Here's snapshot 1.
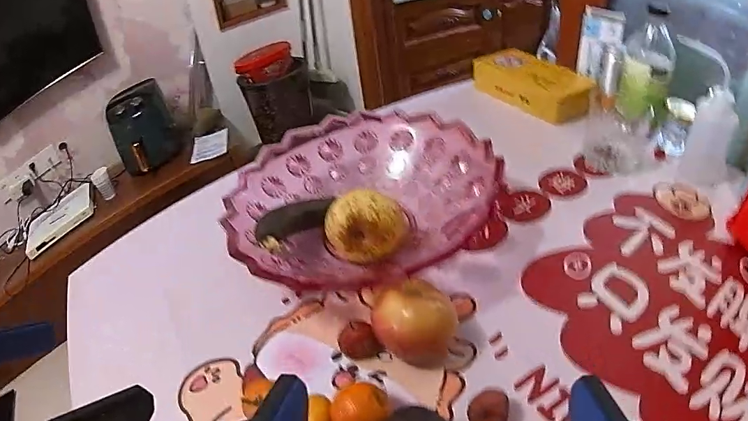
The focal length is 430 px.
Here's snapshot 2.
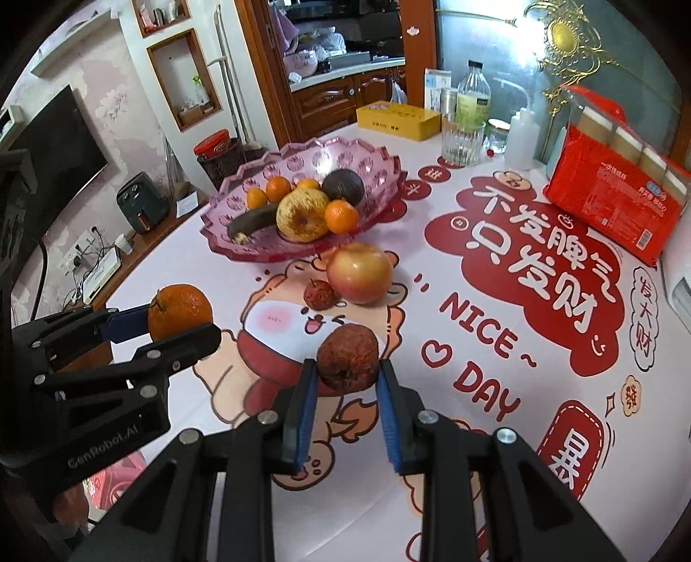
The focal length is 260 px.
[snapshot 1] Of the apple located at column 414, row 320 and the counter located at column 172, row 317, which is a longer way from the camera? the counter
